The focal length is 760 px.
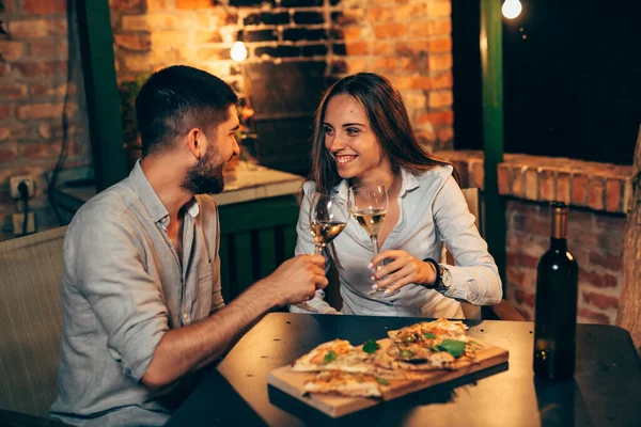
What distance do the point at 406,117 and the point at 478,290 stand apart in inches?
27.0

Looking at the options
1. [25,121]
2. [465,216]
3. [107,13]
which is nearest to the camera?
[465,216]

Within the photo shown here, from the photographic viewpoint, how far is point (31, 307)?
201 cm

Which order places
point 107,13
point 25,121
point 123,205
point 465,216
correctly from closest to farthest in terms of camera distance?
point 123,205 → point 465,216 → point 107,13 → point 25,121

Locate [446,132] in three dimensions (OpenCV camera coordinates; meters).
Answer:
(0.68, -0.44, 4.11)

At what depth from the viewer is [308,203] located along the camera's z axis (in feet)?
8.13

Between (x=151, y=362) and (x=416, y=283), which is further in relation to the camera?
(x=416, y=283)

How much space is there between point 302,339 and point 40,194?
2.32m

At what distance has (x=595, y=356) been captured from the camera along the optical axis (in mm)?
1623

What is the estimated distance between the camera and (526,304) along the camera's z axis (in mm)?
3852

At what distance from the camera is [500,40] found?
370 cm

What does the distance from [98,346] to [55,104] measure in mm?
2175

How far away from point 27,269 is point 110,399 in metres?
0.46

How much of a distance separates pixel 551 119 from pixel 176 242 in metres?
2.46

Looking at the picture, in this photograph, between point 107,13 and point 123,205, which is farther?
point 107,13

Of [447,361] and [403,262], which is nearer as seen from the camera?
[447,361]

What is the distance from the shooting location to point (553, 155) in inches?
152

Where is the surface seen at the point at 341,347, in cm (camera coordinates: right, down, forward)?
(4, 28, 159)

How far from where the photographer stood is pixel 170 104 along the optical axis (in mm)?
1931

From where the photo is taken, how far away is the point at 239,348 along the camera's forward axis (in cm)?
176

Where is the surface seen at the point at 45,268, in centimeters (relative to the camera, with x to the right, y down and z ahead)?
(-75, 15, 206)

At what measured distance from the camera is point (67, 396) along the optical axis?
1846 mm

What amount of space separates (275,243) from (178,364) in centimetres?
201
